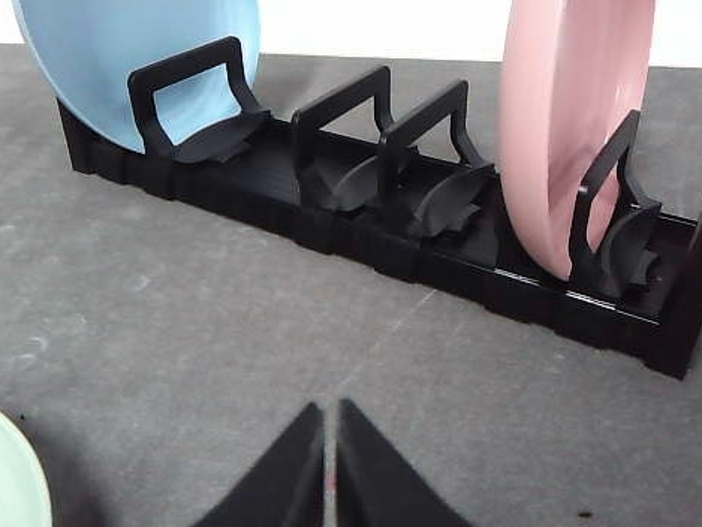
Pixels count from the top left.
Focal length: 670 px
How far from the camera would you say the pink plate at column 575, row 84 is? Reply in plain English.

The pink plate at column 575, row 84 appears at a camera distance of 369 mm.

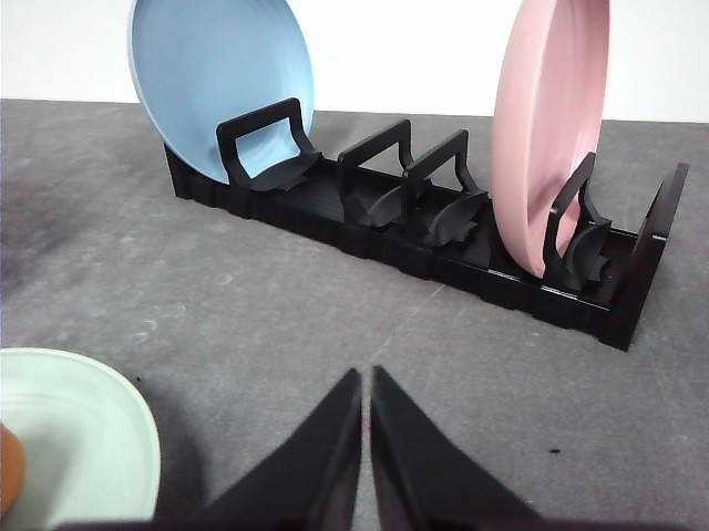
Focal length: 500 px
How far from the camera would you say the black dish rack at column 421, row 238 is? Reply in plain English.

The black dish rack at column 421, row 238 appears at a camera distance of 365 mm.

